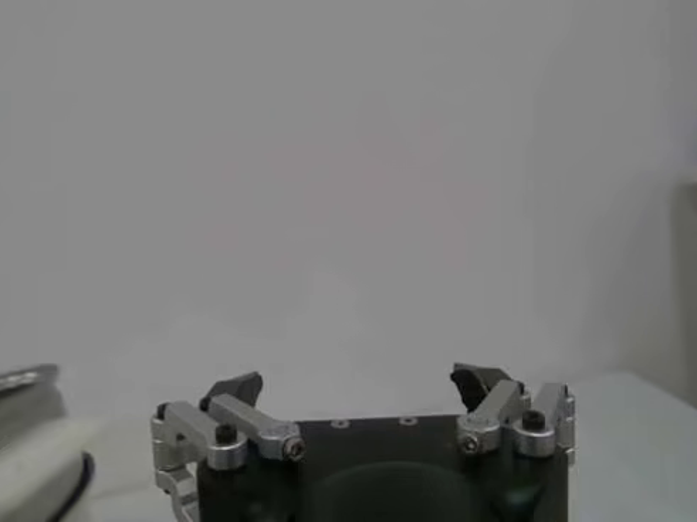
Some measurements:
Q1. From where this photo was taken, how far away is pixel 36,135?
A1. About 58.7 cm

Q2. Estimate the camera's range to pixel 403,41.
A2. About 54.2 cm

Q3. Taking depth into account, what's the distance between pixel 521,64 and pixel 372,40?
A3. About 17.1 cm

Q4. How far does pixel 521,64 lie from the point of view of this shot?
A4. About 53.6 cm

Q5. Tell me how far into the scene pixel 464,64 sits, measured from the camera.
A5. About 54.1 cm

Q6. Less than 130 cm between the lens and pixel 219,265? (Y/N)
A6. Y

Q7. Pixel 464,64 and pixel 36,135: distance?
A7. About 54.0 cm

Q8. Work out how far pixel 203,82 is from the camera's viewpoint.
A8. About 57.2 cm

